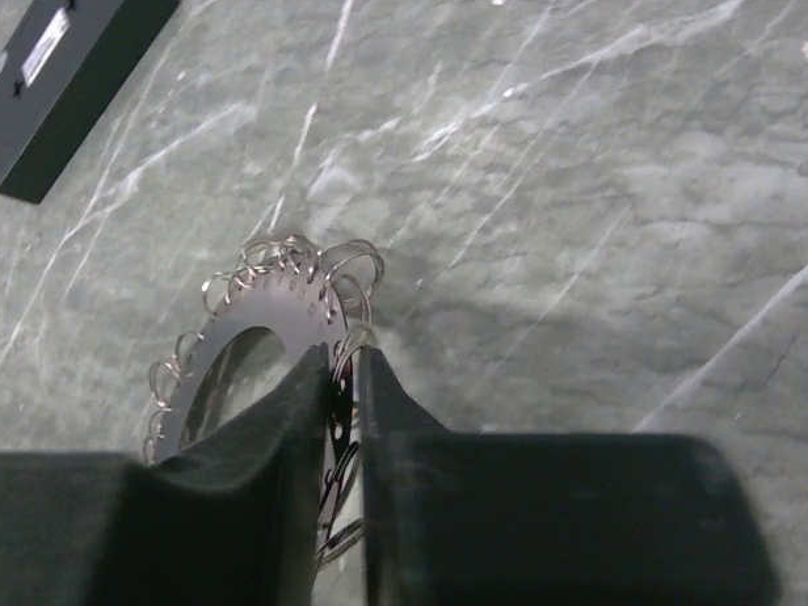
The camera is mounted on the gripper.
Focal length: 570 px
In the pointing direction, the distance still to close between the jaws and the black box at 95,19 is 0.226 m.
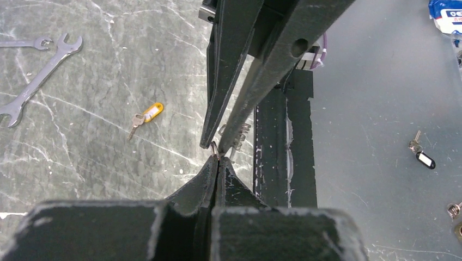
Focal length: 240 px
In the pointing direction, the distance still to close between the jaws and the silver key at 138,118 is 0.224 m.
